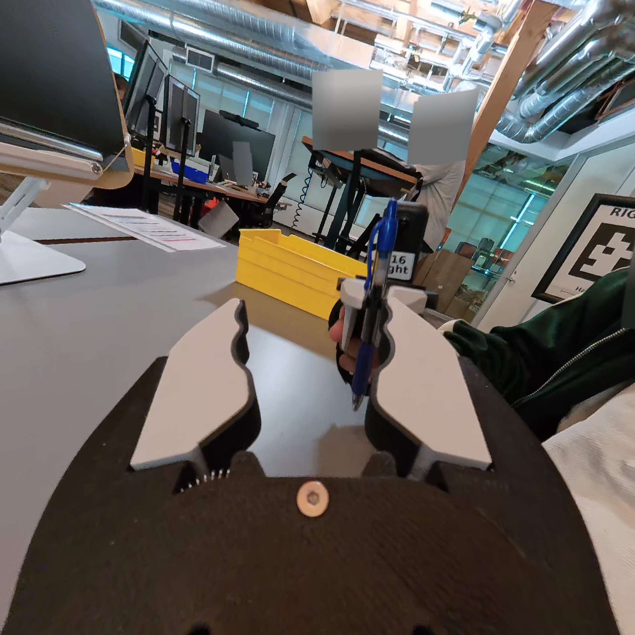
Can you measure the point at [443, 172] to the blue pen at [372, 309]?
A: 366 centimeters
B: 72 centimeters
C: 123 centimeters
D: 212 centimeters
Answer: D
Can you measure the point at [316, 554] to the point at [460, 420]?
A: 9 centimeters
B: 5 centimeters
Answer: B
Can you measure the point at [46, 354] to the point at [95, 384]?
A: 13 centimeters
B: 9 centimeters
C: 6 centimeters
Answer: C
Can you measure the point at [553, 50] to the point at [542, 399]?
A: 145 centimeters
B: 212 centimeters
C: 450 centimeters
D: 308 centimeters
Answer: D
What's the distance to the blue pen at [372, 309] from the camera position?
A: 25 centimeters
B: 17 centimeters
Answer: B
